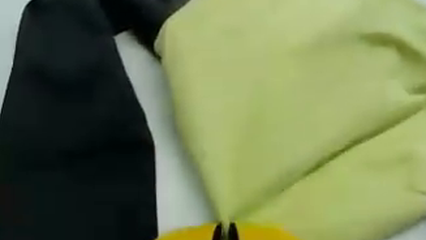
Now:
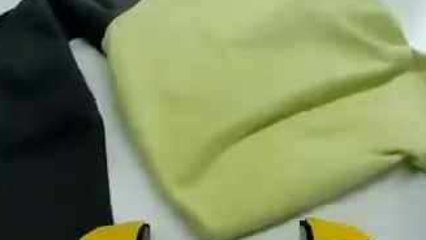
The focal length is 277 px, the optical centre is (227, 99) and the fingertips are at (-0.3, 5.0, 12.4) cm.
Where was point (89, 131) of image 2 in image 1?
[136, 146]
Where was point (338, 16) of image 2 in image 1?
[404, 31]
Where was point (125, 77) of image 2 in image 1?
[182, 83]
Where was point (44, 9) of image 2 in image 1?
out of view
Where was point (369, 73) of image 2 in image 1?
out of view
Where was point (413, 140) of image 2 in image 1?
out of view
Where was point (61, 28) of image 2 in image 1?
[106, 18]
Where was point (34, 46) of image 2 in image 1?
[74, 37]
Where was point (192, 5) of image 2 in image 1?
[254, 3]
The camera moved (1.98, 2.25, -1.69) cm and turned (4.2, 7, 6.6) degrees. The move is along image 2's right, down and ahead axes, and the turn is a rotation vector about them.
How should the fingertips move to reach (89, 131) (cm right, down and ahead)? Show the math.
Match in image 1: (136, 146)
Lens distortion: large, but it has little effect on this depth
Corrected for the turn = (136, 146) rotated by (-4.2, -7, -6.6) degrees = (103, 183)
Disparity in y = 183 - 131 = 52 px
Pixels from centre = 183 - 99 = 84 px
Depth = (focal length * move down - pixels from centre * move ahead) / disparity = (277 * 2.25 - 84 * (-1.69)) / 52 = (623.25 - (-141.96)) / 52 = 765.21 / 52 = 14.7 cm
Right of the camera ~ -8.1 cm
Down from the camera ~ 1.8 cm
Offset = (right, down, depth) - fingertips = (-8.1, 1.8, 14.7) - (-0.3, 5.0, 12.4) = (-7.8, -3.2, 2.3) cm
Would closing now pinch that exact spot? no
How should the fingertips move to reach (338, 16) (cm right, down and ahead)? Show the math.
Match in image 1: (404, 31)
Lens distortion: too large to triangulate
Estimated depth ~ 27.4 cm
Right of the camera ~ 12.0 cm
Down from the camera ~ -9.1 cm
Offset = (right, down, depth) - fingertips = (12.0, -9.1, 27.4) - (-0.3, 5.0, 12.4) = (12.3, -14.1, 15.0) cm
Would closing now pinch that exact spot? no
